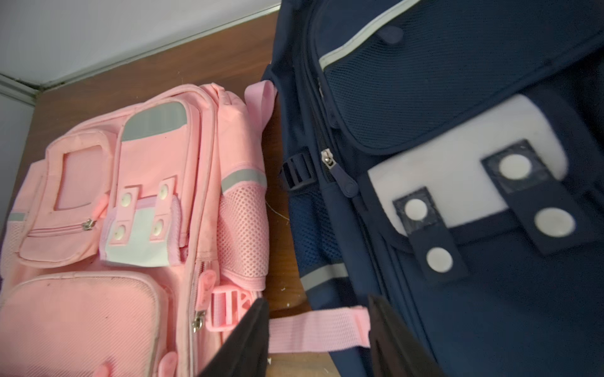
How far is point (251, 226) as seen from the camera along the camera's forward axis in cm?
18.8

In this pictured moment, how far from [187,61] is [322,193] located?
32.5 cm

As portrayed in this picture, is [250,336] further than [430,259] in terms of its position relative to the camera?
No

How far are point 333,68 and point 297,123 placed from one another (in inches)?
2.43

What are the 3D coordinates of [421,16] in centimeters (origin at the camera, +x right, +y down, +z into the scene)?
(10.7, -14.2, 18.6)

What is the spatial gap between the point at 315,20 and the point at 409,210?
7.80 inches

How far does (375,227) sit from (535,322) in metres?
0.099

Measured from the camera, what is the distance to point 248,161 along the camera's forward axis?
0.199m

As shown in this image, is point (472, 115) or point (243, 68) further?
point (243, 68)

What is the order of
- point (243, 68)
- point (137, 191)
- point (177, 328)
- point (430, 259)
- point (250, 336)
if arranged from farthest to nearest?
point (243, 68) → point (137, 191) → point (177, 328) → point (430, 259) → point (250, 336)

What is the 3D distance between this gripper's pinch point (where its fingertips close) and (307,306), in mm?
131

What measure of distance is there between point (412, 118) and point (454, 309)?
13.2cm

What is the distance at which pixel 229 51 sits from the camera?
1.069 ft

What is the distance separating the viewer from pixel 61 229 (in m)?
0.254

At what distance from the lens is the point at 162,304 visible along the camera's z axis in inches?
7.51

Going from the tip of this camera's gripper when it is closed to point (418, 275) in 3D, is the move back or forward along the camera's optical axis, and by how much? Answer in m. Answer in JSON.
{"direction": "forward", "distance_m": 0.054}

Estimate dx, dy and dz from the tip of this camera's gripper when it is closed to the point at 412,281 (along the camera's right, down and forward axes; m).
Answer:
(0.080, 0.011, 0.055)

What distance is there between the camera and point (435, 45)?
0.583 feet

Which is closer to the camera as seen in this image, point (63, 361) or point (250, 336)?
point (250, 336)

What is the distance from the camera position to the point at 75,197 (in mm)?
268

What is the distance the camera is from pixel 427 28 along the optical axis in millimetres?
183

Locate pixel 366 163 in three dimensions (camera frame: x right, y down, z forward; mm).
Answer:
(58, -20, 184)

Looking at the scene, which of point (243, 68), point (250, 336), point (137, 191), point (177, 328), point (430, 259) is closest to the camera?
point (250, 336)

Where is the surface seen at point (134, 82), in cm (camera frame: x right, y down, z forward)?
(-29.1, -17.3, 37.1)

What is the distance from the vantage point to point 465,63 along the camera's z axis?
0.164 metres

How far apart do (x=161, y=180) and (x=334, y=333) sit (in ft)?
0.690

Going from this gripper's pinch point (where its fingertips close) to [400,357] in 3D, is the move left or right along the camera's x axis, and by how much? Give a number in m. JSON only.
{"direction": "right", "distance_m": 0.026}
